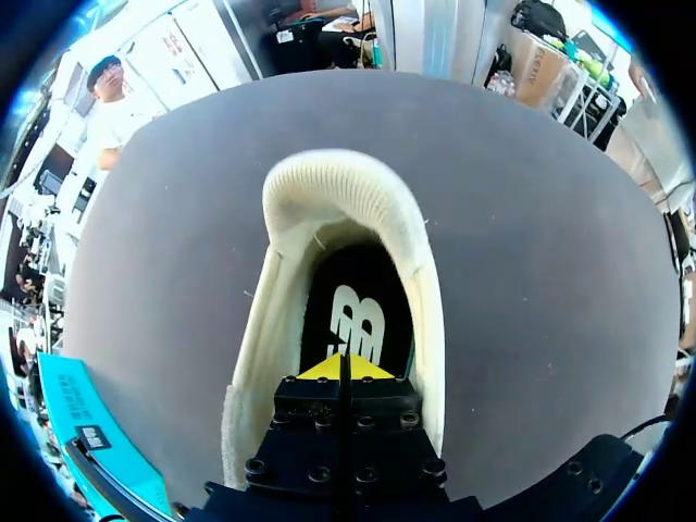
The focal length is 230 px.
From where the camera stands, is the spot at <439, 334> or the spot at <190, 305> closer? spot at <439, 334>
depth from camera for the spot at <372, 411>
(Unit: inches) A rough figure will do. Just the number. 3
Is the spot at <418, 288> nearer the camera than the spot at <222, 338>, or is it the reverse? spot at <418, 288>
